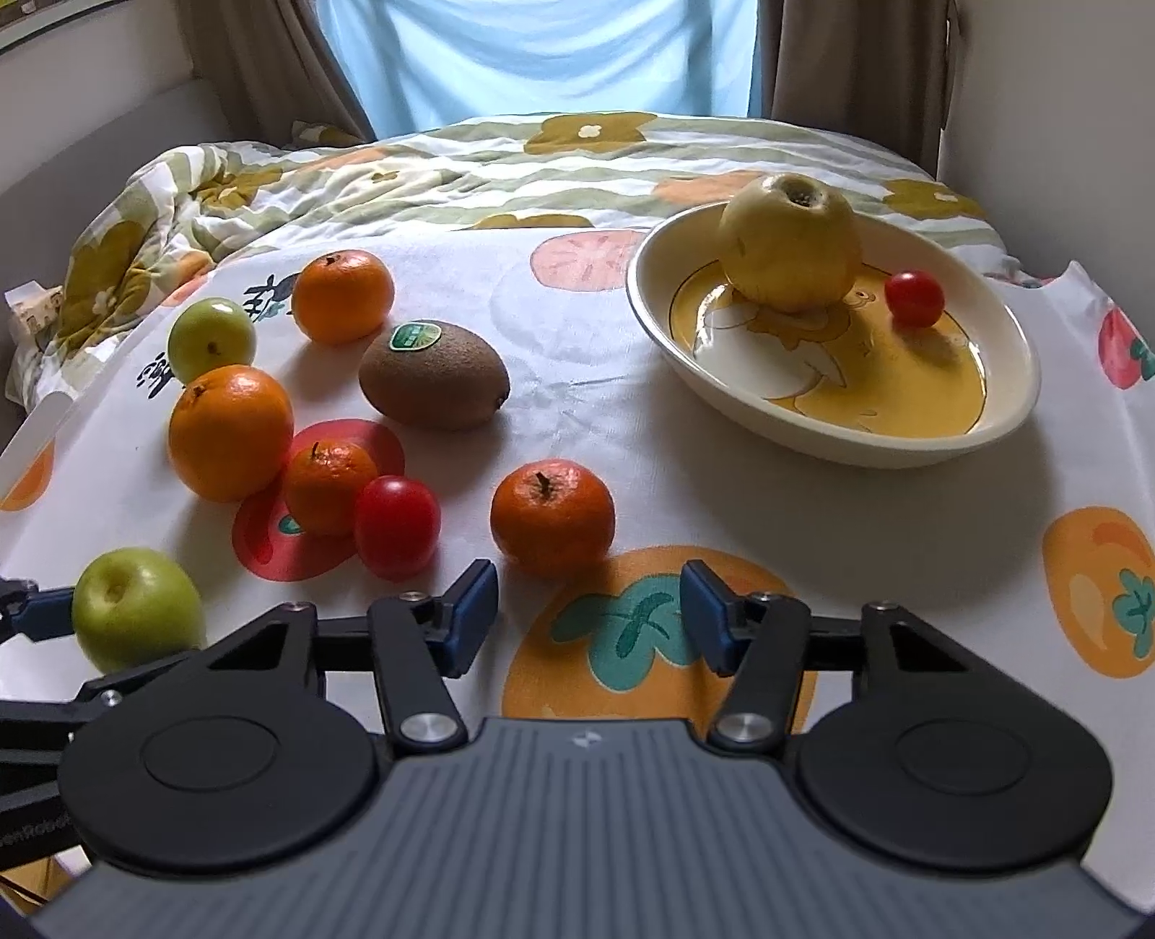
- Which way, left or right, should the view swing so the shot moves off the small orange mandarin located at 551,513 and onto the yellow apple?
- Right.
- Scanning the picture right to left like Arabic text, which would you reach first, the yellow apple or the small orange mandarin located at 551,513?
- The yellow apple.
- If each had a box made to fit it snugly and you swapped their boxes, which would rattle around loosely, the yellow apple or the small red cherry tomato located at 914,297?
- The small red cherry tomato.
- Should I tell someone to clear more table space for the yellow apple than for the small red cherry tomato located at 914,297?
- Yes.
